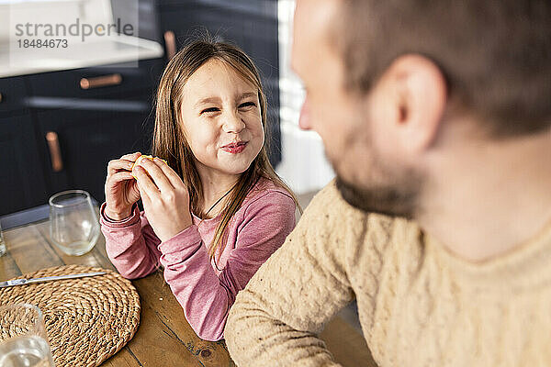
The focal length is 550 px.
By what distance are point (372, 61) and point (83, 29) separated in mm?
2880

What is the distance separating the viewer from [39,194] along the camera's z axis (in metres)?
2.83

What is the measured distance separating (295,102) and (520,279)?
119 inches

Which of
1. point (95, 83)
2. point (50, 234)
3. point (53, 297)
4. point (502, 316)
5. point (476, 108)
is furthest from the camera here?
point (95, 83)

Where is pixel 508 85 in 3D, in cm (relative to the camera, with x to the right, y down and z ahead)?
(21, -9, 50)

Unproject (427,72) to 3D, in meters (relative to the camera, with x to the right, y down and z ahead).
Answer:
(0.14, -0.10, 0.50)

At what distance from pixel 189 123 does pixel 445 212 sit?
0.71 meters

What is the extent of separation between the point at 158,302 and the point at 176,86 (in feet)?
1.57

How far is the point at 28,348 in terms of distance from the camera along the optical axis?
2.44 feet

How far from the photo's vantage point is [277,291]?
0.85 metres

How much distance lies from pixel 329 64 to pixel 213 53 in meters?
0.68

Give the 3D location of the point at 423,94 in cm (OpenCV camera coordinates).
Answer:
(14, -8, 51)

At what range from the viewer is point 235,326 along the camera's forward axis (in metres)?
0.88

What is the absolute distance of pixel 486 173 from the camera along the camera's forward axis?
552 millimetres

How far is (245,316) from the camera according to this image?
2.87 feet

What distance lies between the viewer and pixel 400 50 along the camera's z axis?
1.67 feet

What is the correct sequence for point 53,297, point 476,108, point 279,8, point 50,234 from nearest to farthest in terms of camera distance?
point 476,108 < point 53,297 < point 50,234 < point 279,8

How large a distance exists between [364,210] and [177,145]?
72cm

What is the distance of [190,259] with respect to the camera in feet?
3.18

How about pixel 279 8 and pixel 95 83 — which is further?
pixel 279 8

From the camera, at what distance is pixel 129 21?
3.07m

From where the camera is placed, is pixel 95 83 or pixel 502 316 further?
pixel 95 83
